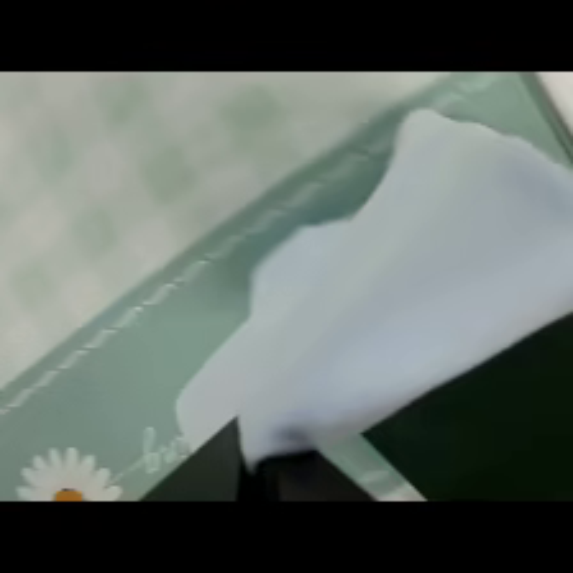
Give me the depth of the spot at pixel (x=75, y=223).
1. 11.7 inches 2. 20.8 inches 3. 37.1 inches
2.
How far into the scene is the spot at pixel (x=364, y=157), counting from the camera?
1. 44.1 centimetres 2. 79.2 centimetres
1.
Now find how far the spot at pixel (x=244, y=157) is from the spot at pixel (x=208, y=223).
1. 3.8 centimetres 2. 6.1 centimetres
2.
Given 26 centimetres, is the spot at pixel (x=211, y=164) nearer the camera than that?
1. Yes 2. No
2.
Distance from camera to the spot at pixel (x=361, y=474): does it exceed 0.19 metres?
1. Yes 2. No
1.
